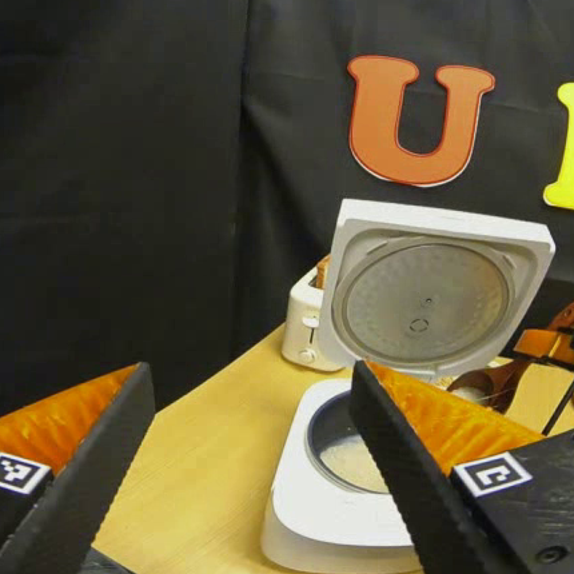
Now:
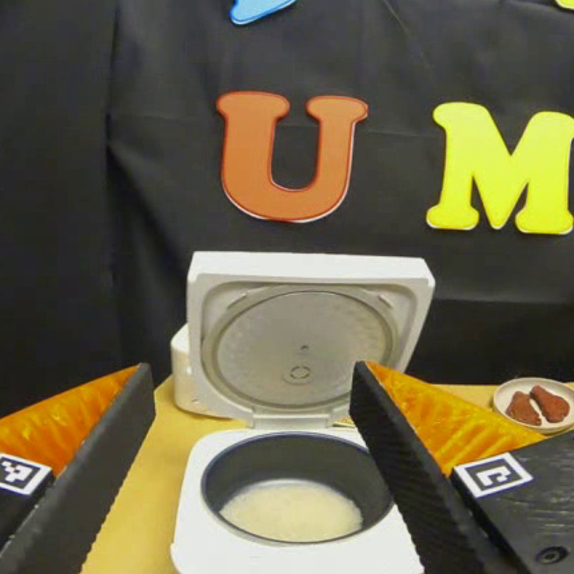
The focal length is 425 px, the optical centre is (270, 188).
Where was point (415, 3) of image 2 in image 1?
out of view
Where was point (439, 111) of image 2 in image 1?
[563, 89]
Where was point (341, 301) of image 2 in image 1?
[469, 257]
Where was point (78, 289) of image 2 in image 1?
[201, 237]
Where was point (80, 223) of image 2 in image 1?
[210, 175]
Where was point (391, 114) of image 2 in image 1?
[517, 88]
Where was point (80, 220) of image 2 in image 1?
[210, 172]
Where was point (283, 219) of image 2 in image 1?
[407, 182]
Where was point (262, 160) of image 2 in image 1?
[390, 124]
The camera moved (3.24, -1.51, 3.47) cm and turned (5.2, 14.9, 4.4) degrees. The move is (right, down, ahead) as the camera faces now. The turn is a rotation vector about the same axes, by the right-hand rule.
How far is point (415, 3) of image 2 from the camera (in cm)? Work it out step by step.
Same point in image 1: out of view, so can't triangulate
Estimated depth ~ 82.4 cm
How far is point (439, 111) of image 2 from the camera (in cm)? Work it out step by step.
Same point in image 1: (563, 89)
Lens distortion: too large to triangulate
Estimated depth ~ 82.4 cm
